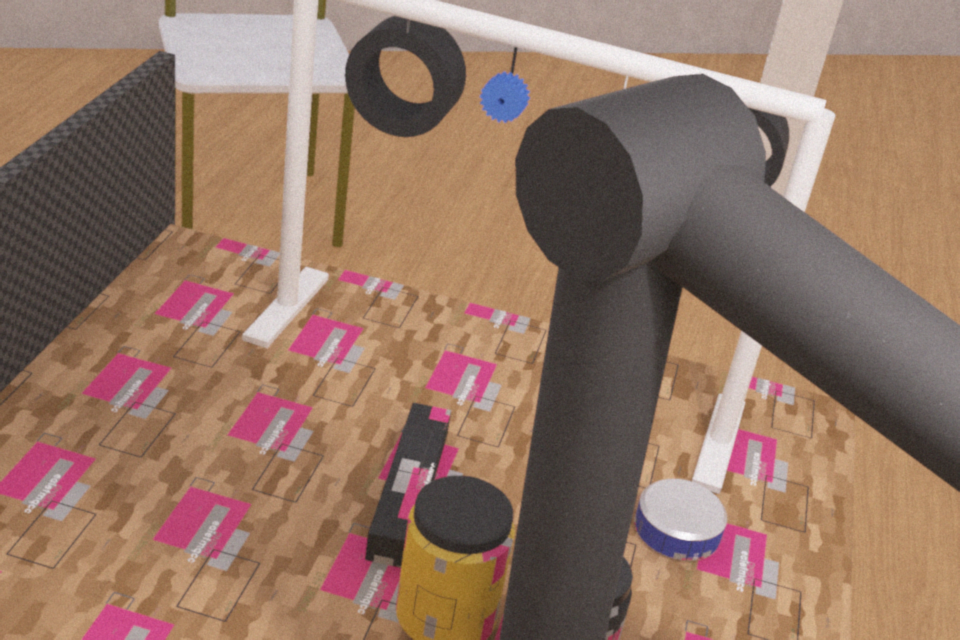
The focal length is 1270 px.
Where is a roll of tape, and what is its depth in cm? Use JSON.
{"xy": [379, 96], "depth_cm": 130.4}
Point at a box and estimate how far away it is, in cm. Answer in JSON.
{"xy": [407, 481], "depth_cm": 119.2}
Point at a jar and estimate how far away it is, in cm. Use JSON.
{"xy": [455, 560], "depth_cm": 101.0}
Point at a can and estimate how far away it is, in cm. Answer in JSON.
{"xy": [680, 519], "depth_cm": 120.0}
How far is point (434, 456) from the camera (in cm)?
122.7
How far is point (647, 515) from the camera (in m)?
1.202
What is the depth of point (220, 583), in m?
1.102
